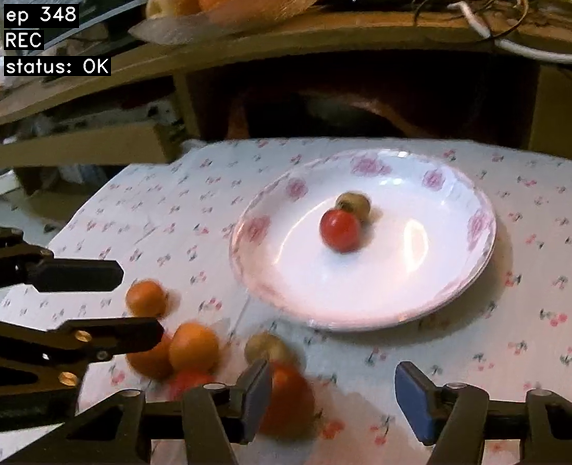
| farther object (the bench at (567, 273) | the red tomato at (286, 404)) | The bench |
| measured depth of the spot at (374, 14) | 37.4 cm |
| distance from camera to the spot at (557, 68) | 27.0 cm |
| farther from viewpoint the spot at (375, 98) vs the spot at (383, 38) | The spot at (375, 98) |
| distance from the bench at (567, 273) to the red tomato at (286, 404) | 20.7 cm |
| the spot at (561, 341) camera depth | 18.0 cm |
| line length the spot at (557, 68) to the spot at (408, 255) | 23.8 cm |
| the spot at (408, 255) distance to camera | 25.8 cm |
